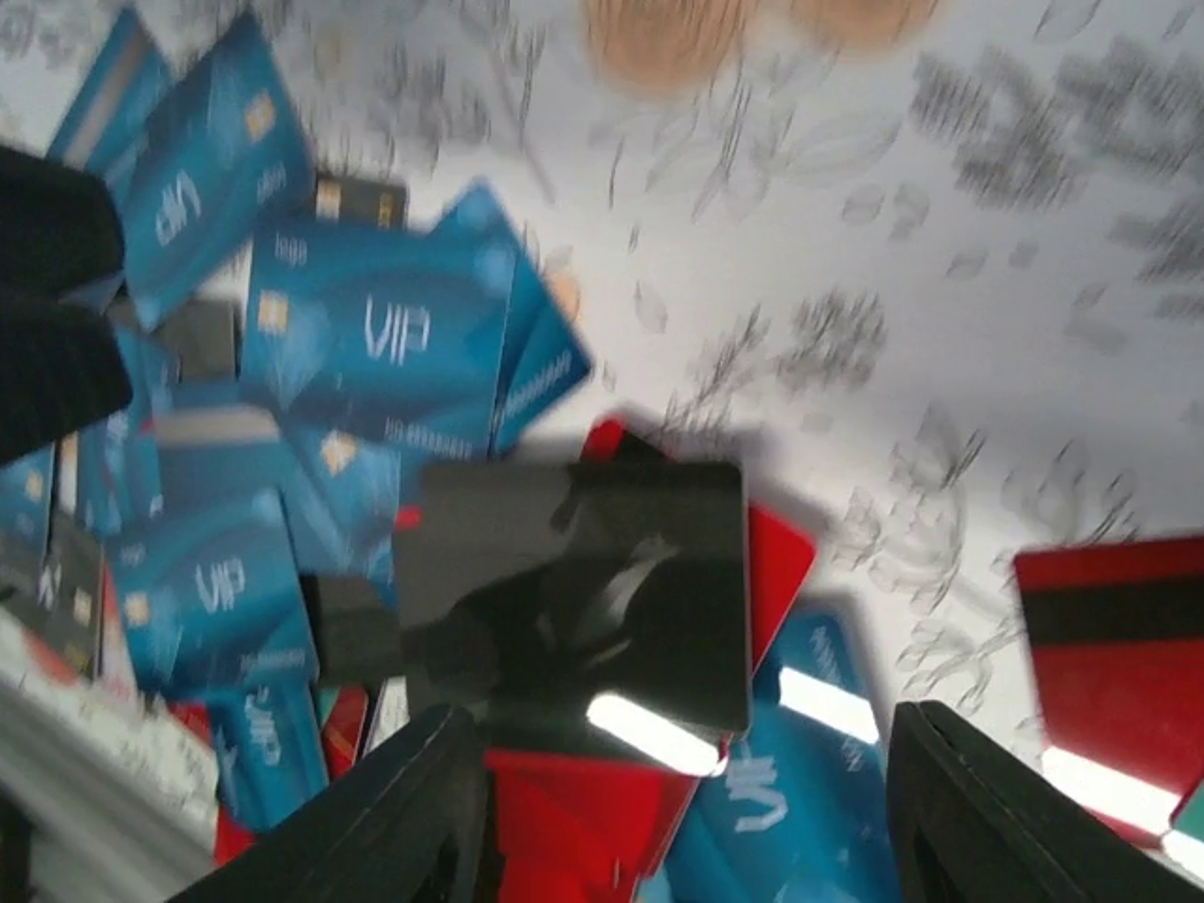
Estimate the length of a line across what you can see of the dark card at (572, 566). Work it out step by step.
Actual size ~ 6.3 cm
Edge pixels: (572, 465), (572, 753)
Size in pixels = 753 - 465 = 288 px
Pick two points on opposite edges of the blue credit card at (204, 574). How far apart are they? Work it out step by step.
Actual size ~ 5.4 cm
Edge pixels: (189, 511), (231, 687)
Size in pixels = sqrt((231 - 189)**2 + (687 - 511)**2) = 181 px
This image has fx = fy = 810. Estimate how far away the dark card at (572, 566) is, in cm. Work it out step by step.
Distance from the camera = focal length * actual size / size in pixels = 810 * 6.3 / 288 = 17.7 cm
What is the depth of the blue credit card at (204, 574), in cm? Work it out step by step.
Distance from the camera = focal length * actual size / size in pixels = 810 * 5.4 / 181 = 24.2 cm
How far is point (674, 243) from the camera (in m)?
0.163
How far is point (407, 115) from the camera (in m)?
0.191
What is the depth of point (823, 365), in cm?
15.2
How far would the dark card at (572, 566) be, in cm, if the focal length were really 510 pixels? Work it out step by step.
Distance from the camera = focal length * actual size / size in pixels = 510 * 6.3 / 288 = 11.2 cm
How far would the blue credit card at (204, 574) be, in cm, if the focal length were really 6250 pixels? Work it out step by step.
Distance from the camera = focal length * actual size / size in pixels = 6250 * 5.4 / 181 = 186.5 cm
